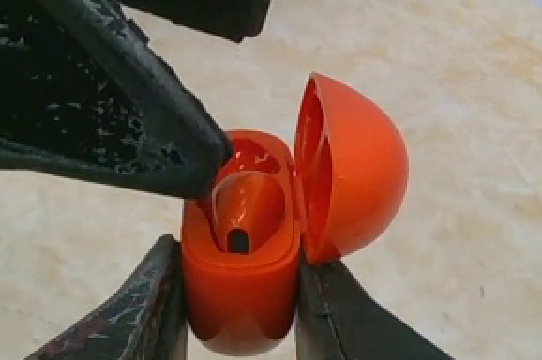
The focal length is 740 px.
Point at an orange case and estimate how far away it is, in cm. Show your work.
Pixel: (327, 201)
Endpoints: (188, 307), (376, 106)
Apparent size = sqrt((376 - 188)**2 + (307 - 106)**2) = 275 px
Physical size ~ 4.8 cm
Distance = focal length * physical size / apparent size = 740 * 4.8 / 275 = 12.9 cm
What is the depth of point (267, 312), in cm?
12.2
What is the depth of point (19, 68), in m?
0.099
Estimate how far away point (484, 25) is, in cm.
65.3
